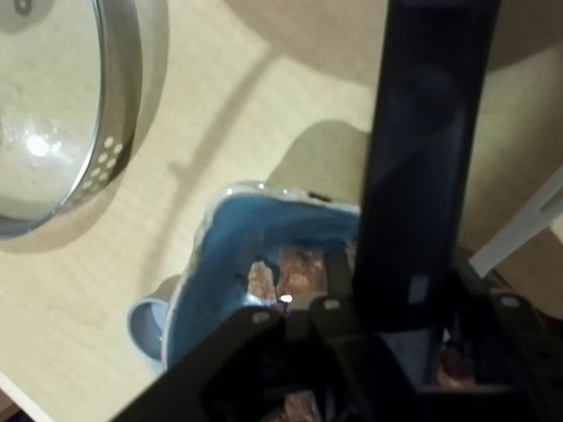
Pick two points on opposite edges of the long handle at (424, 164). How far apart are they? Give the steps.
True size ≈ 2.8 cm
Edge pixels: (367, 156), (467, 170)
Size in the image = √((467 − 367)² + (170 − 156)²) = 101 px
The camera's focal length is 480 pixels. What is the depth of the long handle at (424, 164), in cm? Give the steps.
Distance from the camera = focal length × true size / size in the image = 480 × 2.8 / 101 = 13.3 cm
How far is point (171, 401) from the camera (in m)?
0.09
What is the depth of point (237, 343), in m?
0.11
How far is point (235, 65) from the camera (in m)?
0.22
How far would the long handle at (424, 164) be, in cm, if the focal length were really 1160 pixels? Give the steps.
Distance from the camera = focal length × true size / size in the image = 1160 × 2.8 / 101 = 32.2 cm
